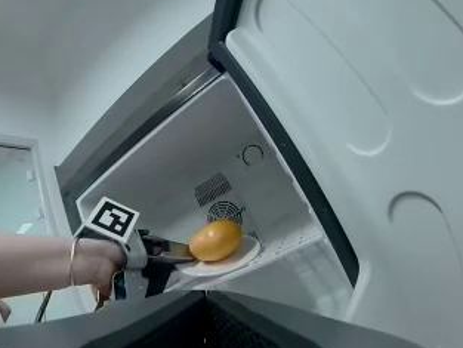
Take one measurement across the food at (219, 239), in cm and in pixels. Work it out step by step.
Real span ≈ 8.9 cm
Edges: (193, 253), (241, 229)
Span in the image = √((241 - 193)² + (253 - 229)²) = 54 px
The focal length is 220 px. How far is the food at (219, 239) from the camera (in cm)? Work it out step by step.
Depth = focal length · real span / span in the image = 220 · 8.9 / 54 = 36.3 cm
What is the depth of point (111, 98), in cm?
147.2
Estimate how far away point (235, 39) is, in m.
0.187
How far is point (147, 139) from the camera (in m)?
0.335
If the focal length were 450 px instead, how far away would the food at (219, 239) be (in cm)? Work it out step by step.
Depth = focal length · real span / span in the image = 450 · 8.9 / 54 = 74.2 cm
